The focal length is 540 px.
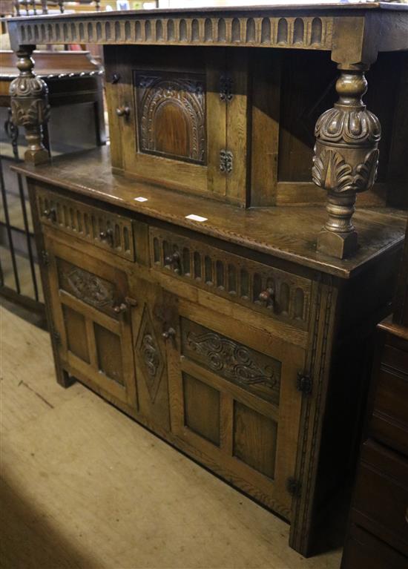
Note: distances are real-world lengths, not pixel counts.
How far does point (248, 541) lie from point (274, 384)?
0.59 meters

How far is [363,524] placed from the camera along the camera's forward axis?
1.34 meters

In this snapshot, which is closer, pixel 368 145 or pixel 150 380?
pixel 368 145

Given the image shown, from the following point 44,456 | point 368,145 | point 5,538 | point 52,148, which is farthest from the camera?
point 52,148

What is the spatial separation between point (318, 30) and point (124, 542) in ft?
5.28

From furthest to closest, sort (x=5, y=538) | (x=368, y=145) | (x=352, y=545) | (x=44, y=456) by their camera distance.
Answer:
(x=44, y=456) > (x=5, y=538) > (x=352, y=545) > (x=368, y=145)

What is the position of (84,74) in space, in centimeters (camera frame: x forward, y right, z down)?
(257, -56, -99)

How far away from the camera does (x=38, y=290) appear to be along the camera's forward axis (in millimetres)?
3174

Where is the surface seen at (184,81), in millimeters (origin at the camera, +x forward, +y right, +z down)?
(1676, -61, -626)

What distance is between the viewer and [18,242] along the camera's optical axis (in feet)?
11.9

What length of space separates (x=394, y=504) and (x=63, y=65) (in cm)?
258

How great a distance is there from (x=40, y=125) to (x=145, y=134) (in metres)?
0.52

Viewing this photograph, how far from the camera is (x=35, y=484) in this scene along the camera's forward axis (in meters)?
2.02

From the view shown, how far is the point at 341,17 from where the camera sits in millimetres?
1126

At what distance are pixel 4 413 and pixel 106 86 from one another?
1.45 metres

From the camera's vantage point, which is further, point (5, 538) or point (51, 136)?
point (51, 136)

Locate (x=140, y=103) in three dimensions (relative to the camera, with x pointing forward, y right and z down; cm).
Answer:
(184, -22, -61)

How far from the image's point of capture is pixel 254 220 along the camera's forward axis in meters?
1.55

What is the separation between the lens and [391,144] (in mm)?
1525

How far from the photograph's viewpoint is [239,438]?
1781 mm

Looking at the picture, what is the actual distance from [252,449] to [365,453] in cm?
54

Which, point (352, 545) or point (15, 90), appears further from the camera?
point (15, 90)

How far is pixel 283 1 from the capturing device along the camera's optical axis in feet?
5.97
